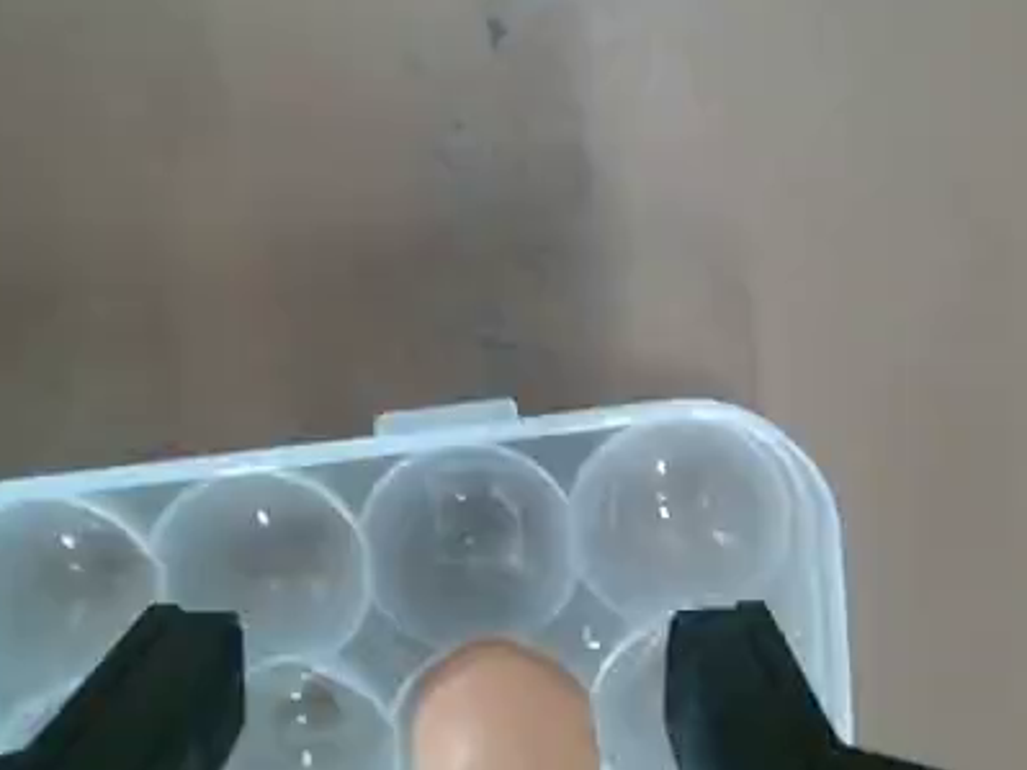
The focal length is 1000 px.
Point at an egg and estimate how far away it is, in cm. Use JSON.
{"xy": [503, 737], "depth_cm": 21.5}
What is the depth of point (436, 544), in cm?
23.5
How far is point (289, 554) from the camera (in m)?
0.23
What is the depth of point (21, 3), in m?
0.23
